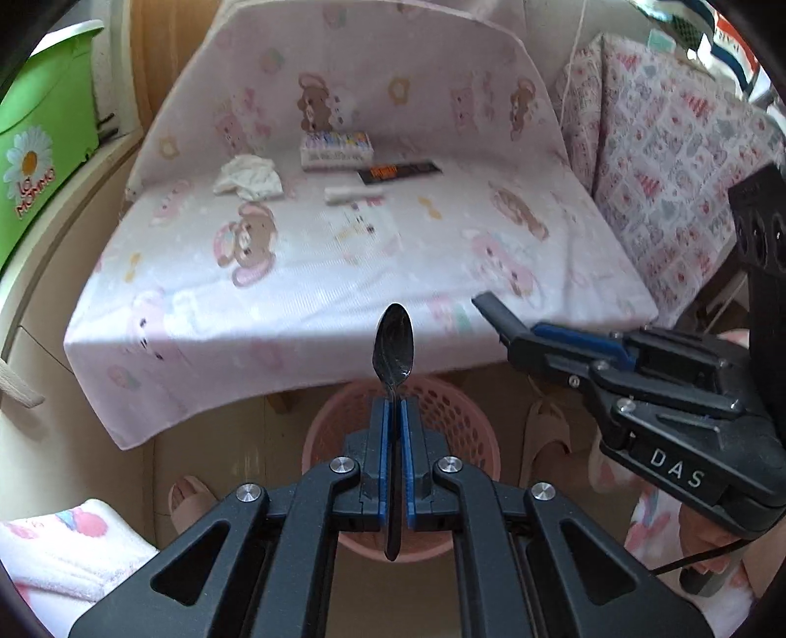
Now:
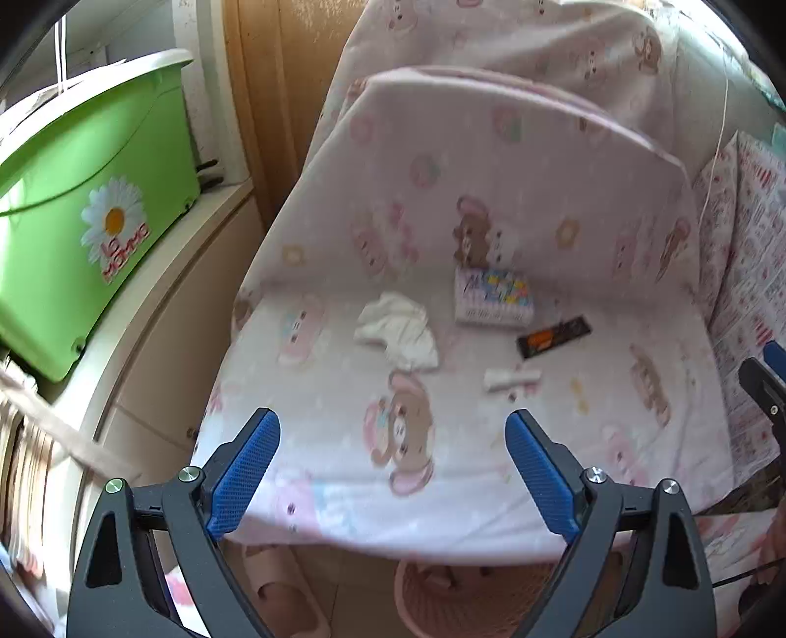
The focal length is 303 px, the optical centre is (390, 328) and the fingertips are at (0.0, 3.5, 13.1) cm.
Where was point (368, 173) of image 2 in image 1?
[227, 69]
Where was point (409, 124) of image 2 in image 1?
[260, 29]
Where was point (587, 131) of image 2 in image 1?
[404, 11]
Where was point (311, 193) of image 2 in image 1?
[183, 90]
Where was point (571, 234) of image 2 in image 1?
[403, 90]
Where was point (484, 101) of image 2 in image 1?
[317, 4]
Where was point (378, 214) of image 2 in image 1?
[236, 100]
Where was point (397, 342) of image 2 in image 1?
[247, 184]
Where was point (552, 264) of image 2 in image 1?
[391, 120]
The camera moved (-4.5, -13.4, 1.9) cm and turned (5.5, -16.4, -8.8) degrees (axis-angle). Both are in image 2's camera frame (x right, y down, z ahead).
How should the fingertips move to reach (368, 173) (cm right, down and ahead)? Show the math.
Same point in image 1: (227, 69)
Lens distortion: too large to triangulate
Estimated depth ≈ 23.0 cm
Right of the camera ≈ -1.9 cm
Down from the camera ≈ -13.0 cm
Offset = (right, down, depth) - fingertips = (-1.9, -13.0, 23.0) - (0.0, 3.5, 13.1) = (-1.9, -16.5, 9.9) cm
Between the fingers? no
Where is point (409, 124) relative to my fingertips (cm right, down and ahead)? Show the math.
Same point in image 1: (260, 29)
Lens distortion: too large to triangulate
Estimated depth ≈ 19.9 cm
Right of the camera ≈ 1.5 cm
Down from the camera ≈ -16.1 cm
Offset = (right, down, depth) - fingertips = (1.5, -16.1, 19.9) - (0.0, 3.5, 13.1) = (1.5, -19.6, 6.8) cm
Between the fingers? no
